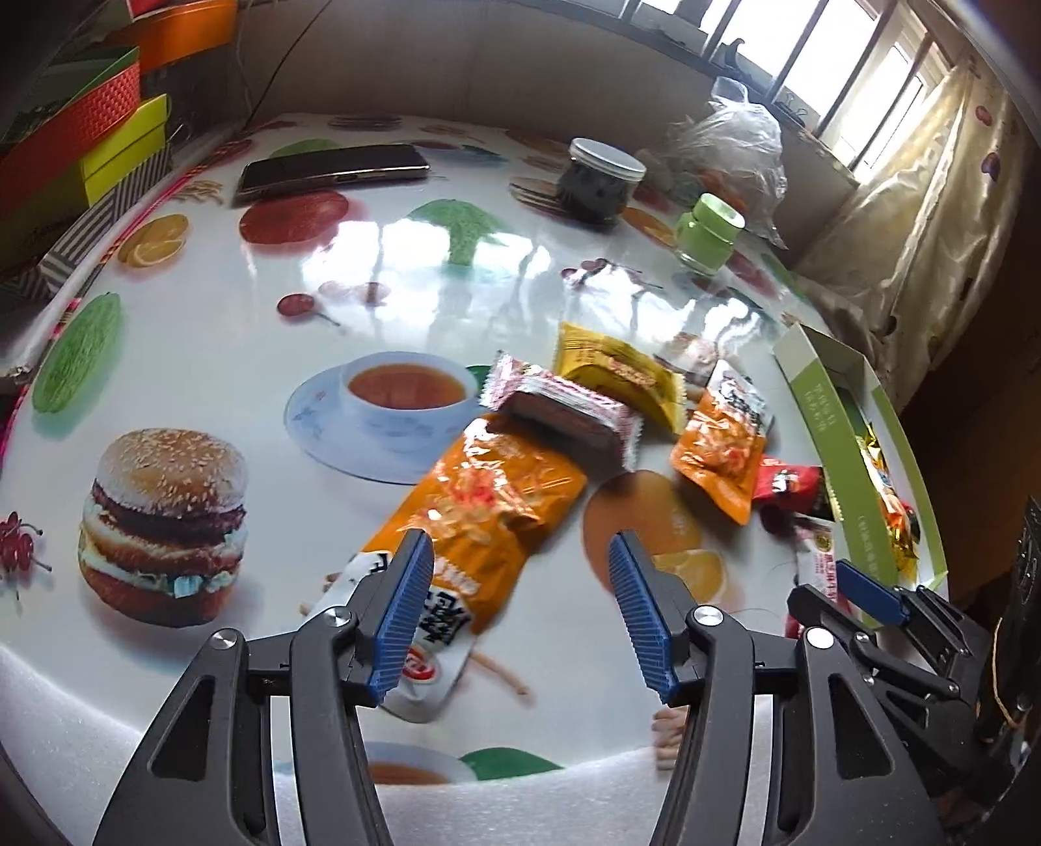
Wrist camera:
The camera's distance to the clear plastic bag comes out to 35.6cm.
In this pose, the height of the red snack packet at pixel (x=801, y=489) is 3.0cm.
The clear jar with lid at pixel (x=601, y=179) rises 5.8cm from the tabletop.
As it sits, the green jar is 6.1cm tall.
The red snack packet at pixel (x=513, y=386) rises 2.0cm from the tabletop.
